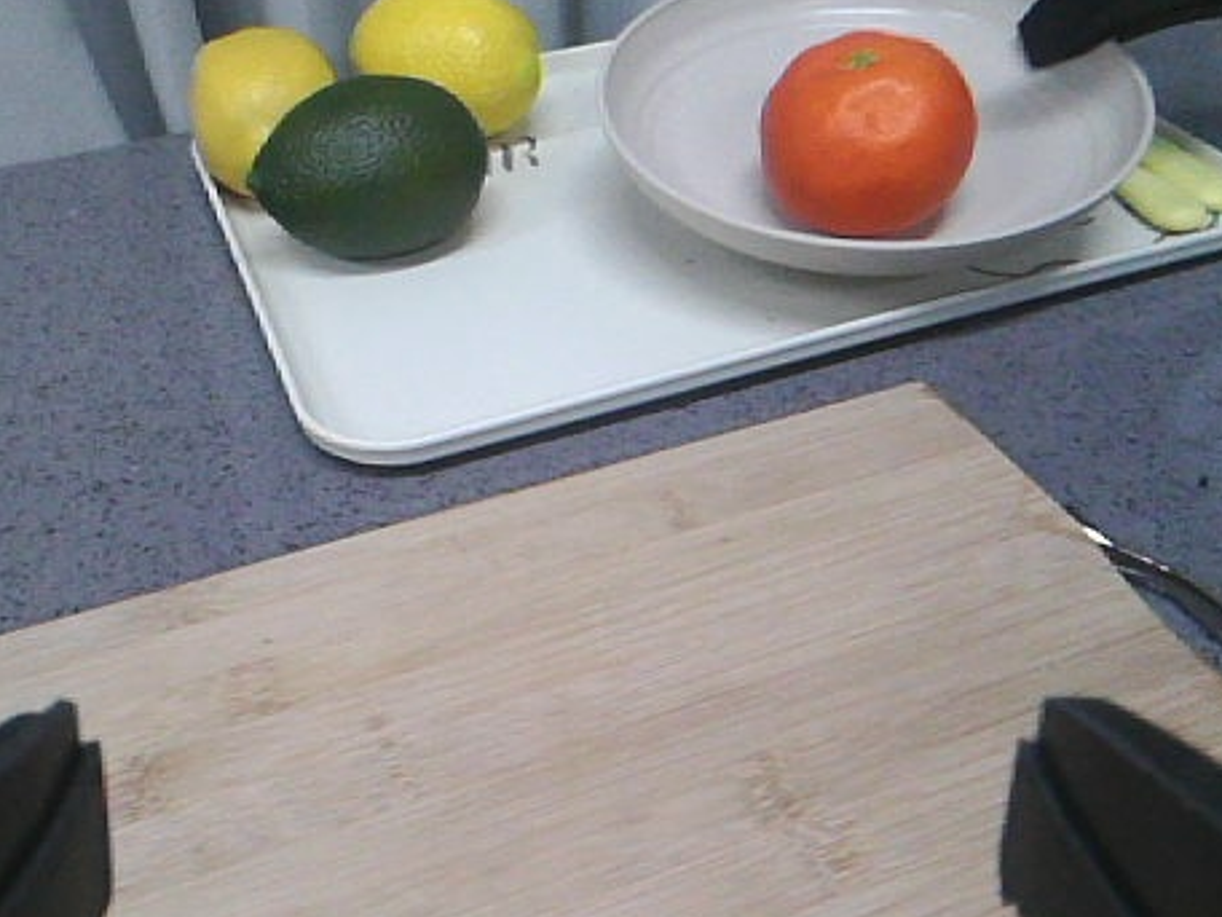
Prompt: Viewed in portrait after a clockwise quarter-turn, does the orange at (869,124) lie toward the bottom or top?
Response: Bottom

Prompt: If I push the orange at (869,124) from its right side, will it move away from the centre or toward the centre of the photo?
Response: Toward the centre

